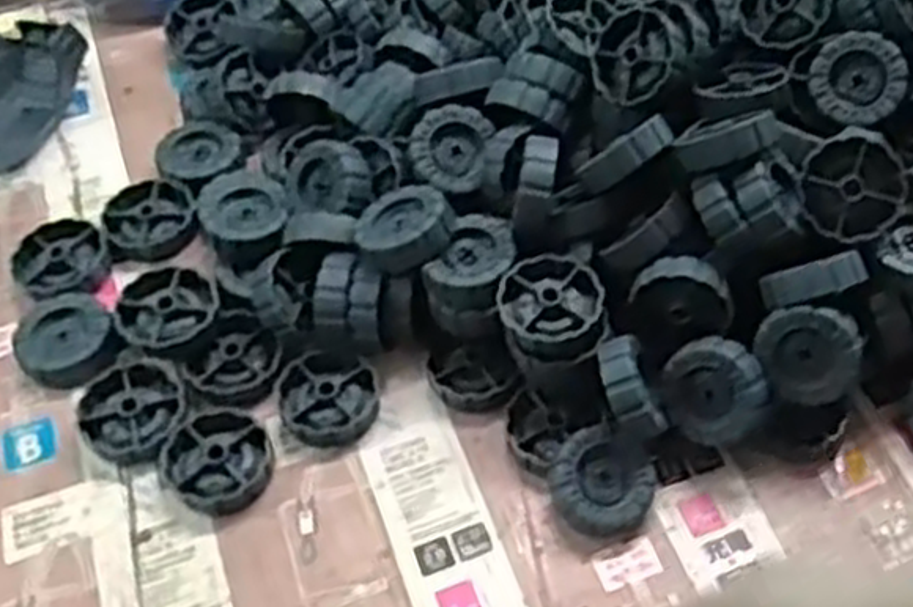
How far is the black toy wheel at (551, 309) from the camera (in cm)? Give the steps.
Edge pixels: (497, 309), (606, 309)
True size: about 4.1 cm
Size in the image = 606 - 497 = 109 px
Focal length: about 1150 px
Distance from the camera = focal length * true size / size in the image = 1150 * 4.1 / 109 = 43.3 cm
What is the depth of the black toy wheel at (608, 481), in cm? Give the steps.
Edge pixels: (601, 423), (601, 540)
True size: about 4.3 cm
Size in the image = 540 - 423 = 117 px
Distance from the camera = focal length * true size / size in the image = 1150 * 4.3 / 117 = 42.3 cm
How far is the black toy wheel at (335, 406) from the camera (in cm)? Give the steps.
Edge pixels: (277, 399), (379, 399)
True size: about 4.0 cm
Size in the image = 379 - 277 = 102 px
Distance from the camera = focal length * true size / size in the image = 1150 * 4.0 / 102 = 45.1 cm
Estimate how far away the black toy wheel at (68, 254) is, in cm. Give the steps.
Edge pixels: (10, 259), (113, 259)
True size: about 4.4 cm
Size in the image = 113 - 10 = 103 px
Distance from the camera = focal length * true size / size in the image = 1150 * 4.4 / 103 = 49.1 cm
